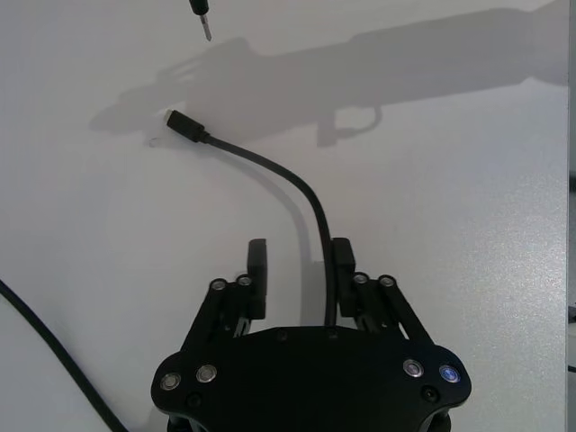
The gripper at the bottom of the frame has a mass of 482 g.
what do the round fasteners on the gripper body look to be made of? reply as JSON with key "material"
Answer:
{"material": "metal"}
What distance separates the plug @ (x=182, y=124) from pixel (x=463, y=101)?
Answer:
around 20.0cm
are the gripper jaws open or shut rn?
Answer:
Open
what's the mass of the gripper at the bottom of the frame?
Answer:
The gripper's mass is 482 g.
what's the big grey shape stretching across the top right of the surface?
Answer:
It's a shadow cast on the surface, apparently from the robot arm.
